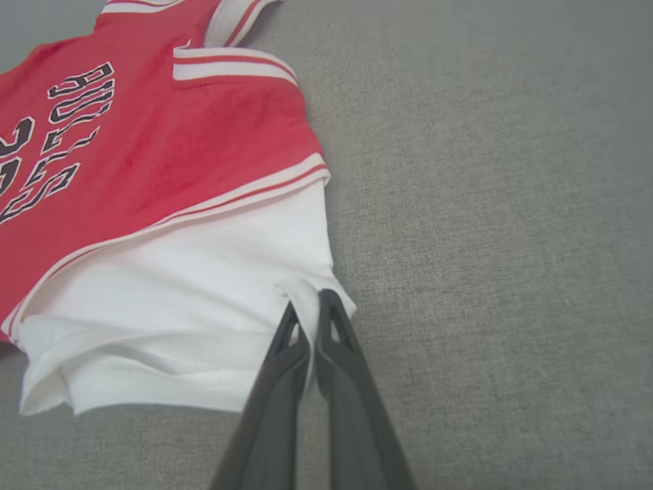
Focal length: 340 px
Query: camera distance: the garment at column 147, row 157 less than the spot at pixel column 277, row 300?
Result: No.
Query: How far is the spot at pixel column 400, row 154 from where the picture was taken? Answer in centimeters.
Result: It's about 16.6 centimeters away.
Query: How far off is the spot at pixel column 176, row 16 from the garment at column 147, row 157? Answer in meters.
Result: That's roughly 0.134 meters.
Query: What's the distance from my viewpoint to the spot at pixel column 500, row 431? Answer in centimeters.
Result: That's 11.2 centimeters.
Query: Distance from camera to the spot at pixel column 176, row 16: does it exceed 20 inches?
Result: No.
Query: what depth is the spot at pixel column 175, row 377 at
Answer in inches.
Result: About 4.6 inches from the camera.
